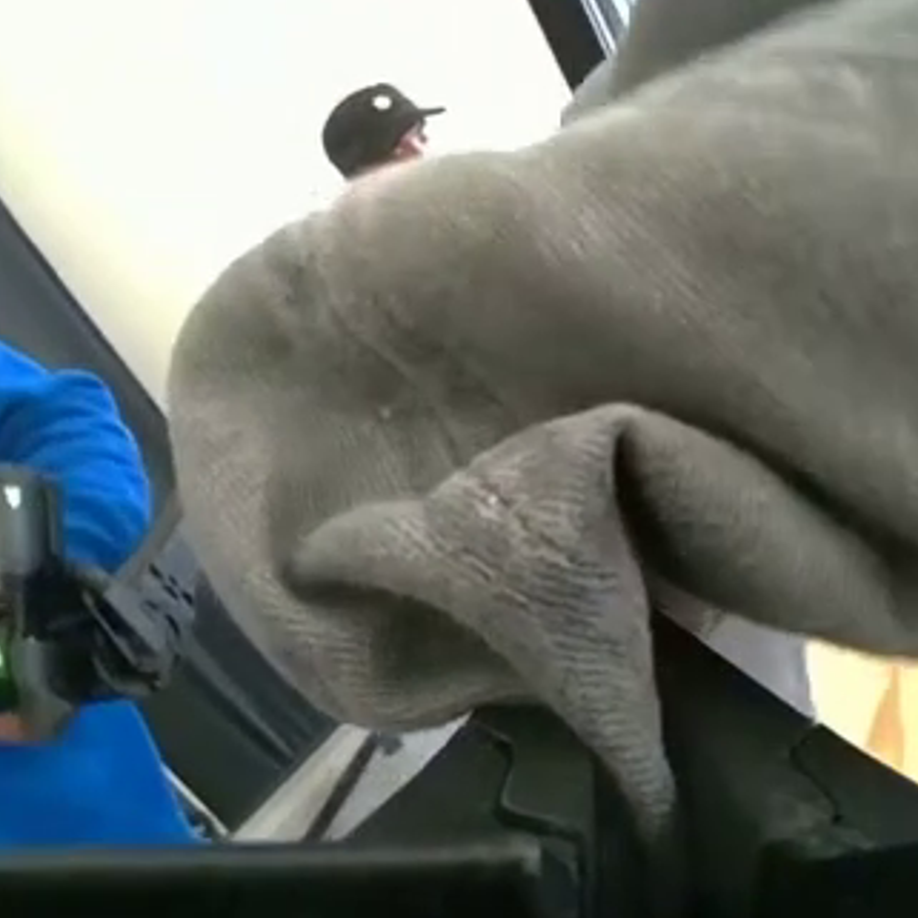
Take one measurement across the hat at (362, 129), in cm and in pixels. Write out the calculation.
Real size ≈ 17.5 cm
Opposite edges: (328, 159), (405, 94)
Size in the image = √((405 − 328)² + (159 − 94)²) = 101 px
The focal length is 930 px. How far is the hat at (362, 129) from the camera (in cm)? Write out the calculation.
Depth = focal length × real size / size in the image = 930 × 17.5 / 101 = 161.1 cm
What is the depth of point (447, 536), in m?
0.085
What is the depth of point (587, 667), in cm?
8.0
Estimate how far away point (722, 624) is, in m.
0.096
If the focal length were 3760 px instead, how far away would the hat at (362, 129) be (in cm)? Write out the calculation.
Depth = focal length × real size / size in the image = 3760 × 17.5 / 101 = 651.5 cm
